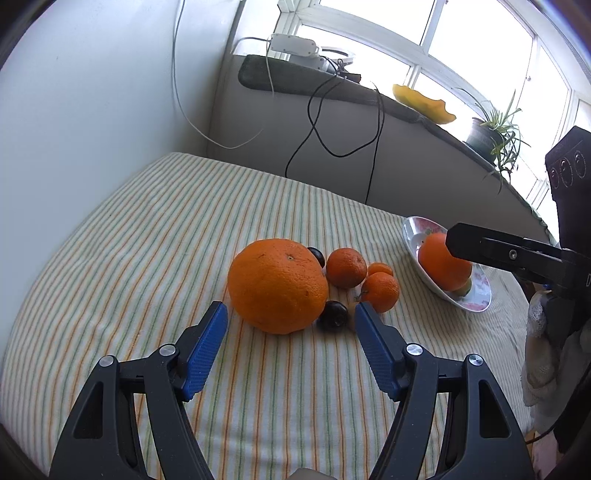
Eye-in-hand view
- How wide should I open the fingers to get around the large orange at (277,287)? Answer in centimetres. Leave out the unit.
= 6.5
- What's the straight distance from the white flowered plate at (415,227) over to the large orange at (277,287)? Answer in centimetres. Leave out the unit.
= 26.5
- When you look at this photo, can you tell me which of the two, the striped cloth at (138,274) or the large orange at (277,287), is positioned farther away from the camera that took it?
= striped cloth
